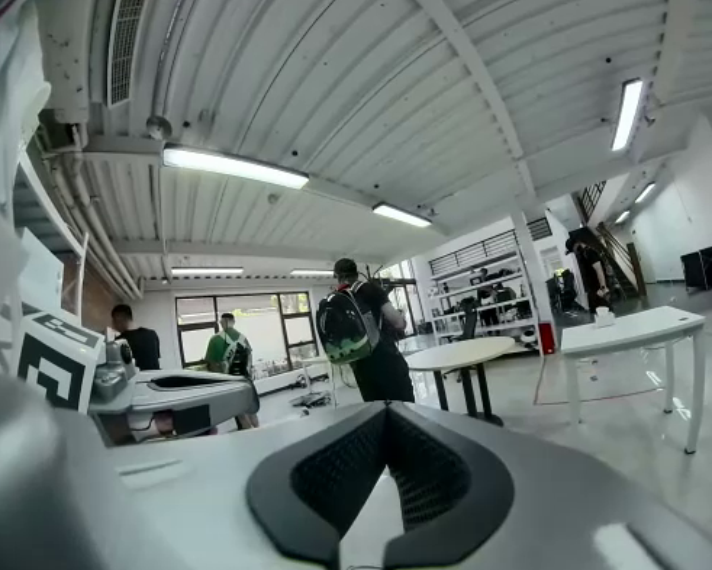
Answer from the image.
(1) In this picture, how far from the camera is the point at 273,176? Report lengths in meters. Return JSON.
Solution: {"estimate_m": 1.74}
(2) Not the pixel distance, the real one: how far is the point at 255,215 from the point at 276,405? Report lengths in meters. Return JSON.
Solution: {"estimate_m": 3.26}
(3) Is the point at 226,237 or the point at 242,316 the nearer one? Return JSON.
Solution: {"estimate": "point at 226,237"}
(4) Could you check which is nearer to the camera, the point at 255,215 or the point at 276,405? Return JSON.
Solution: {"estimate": "point at 255,215"}
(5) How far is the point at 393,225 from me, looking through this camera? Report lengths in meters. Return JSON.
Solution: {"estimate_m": 3.91}
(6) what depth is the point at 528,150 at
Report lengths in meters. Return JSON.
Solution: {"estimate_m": 2.05}
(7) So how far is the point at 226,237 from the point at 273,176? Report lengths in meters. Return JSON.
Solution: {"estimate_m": 1.95}
